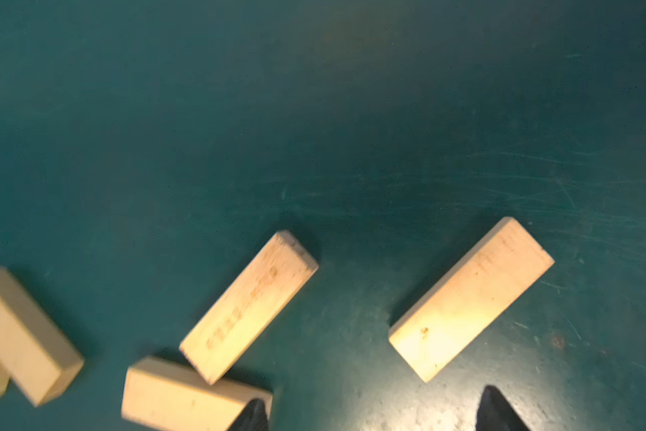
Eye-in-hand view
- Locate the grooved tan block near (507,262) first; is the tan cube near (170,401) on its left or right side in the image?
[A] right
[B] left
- [B] left
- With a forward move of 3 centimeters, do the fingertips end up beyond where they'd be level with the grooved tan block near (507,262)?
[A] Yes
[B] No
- [B] No
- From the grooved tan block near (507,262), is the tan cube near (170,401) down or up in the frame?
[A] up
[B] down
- [B] down
